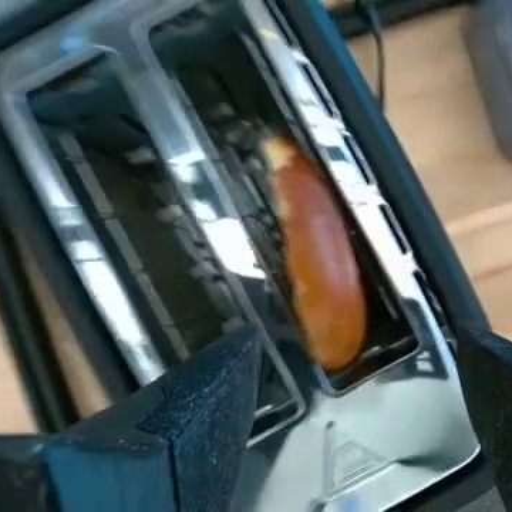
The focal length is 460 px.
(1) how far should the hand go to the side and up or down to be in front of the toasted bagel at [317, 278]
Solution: Adjust 0.9 centimetres to the left and 0.1 centimetres up.
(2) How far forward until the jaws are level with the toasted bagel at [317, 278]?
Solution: Close to 3.8 centimetres.
